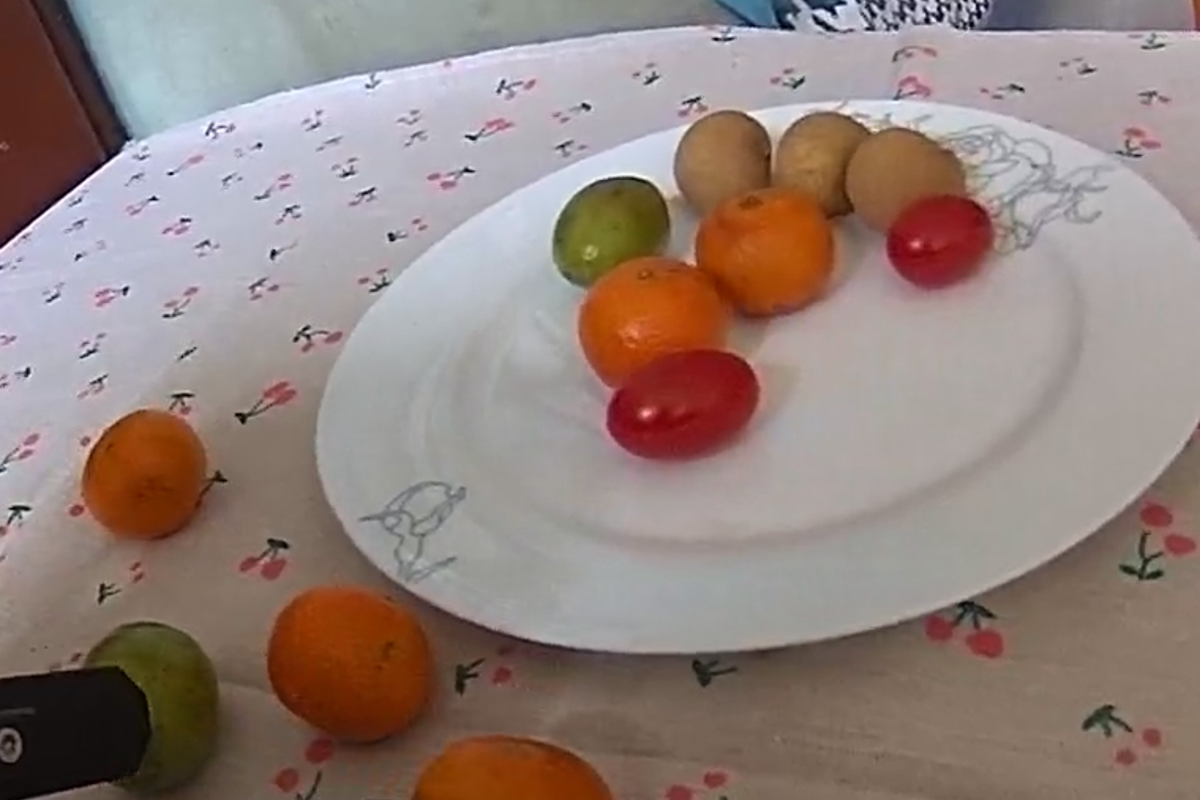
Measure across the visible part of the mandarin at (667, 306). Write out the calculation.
True size ~ 3.2 cm
Endpoints: (580, 339), (719, 287)
Apparent size = sqrt((719 - 580)**2 + (339 - 287)**2) = 148 px
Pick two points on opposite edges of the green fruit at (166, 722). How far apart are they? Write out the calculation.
True size ~ 3.3 cm
Endpoints: (135, 622), (186, 783)
Apparent size = sqrt((186 - 135)**2 + (783 - 622)**2) = 169 px
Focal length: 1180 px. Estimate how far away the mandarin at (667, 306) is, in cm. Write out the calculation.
Depth = focal length * true size / apparent size = 1180 * 3.2 / 148 = 25.5 cm
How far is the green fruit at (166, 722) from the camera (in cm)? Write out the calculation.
Depth = focal length * true size / apparent size = 1180 * 3.3 / 169 = 23.0 cm
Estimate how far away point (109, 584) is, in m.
0.275
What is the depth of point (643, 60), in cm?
39.7
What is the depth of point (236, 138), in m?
0.484
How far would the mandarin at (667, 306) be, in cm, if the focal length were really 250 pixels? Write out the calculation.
Depth = focal length * true size / apparent size = 250 * 3.2 / 148 = 5.4 cm
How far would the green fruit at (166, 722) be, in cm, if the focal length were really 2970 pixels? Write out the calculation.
Depth = focal length * true size / apparent size = 2970 * 3.3 / 169 = 58.0 cm
